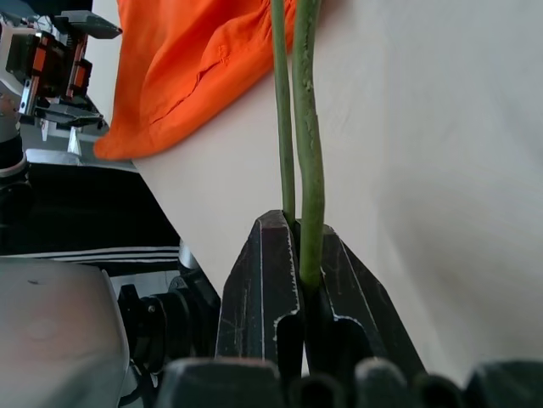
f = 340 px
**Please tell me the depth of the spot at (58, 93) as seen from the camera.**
30.1 cm

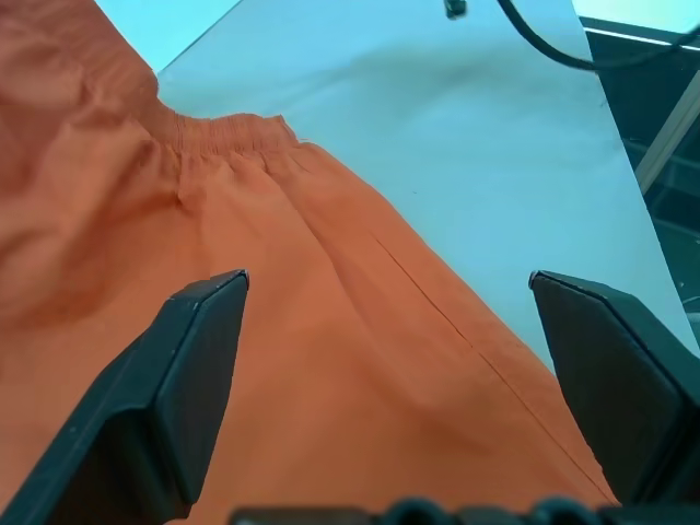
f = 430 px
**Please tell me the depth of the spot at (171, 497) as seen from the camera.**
6.6 cm

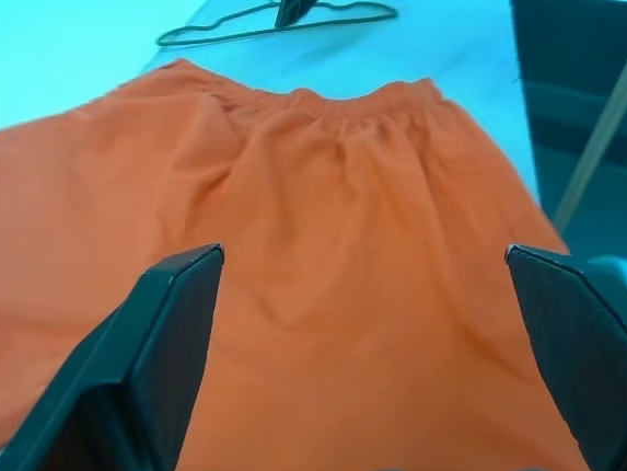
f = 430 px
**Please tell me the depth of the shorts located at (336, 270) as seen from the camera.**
26.2 cm

